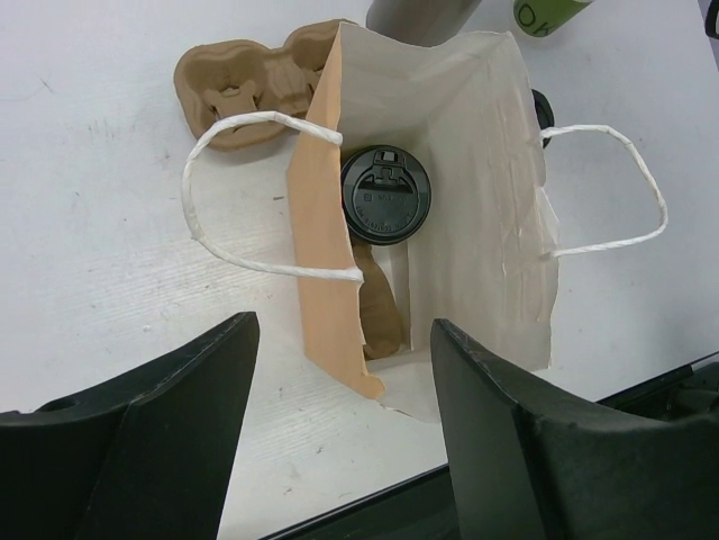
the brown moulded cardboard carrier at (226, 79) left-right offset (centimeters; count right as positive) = -13.9
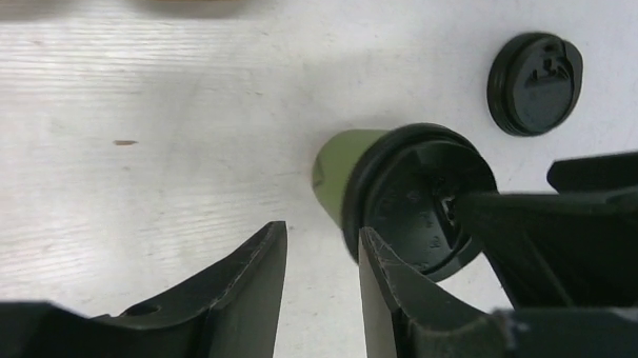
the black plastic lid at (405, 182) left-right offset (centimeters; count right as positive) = +4.0
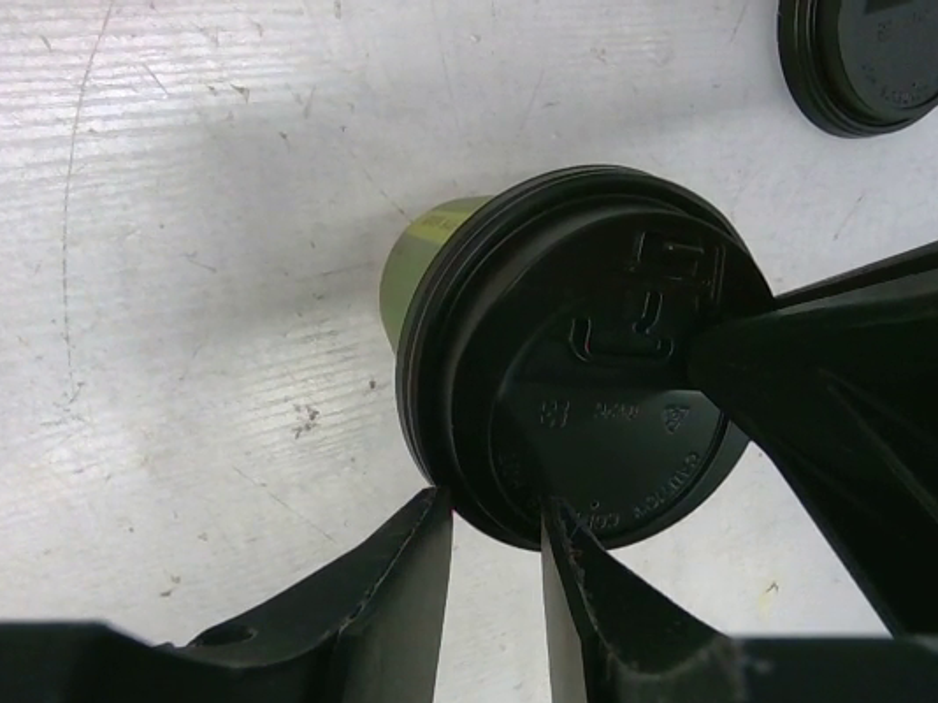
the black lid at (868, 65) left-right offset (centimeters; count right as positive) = +13.4
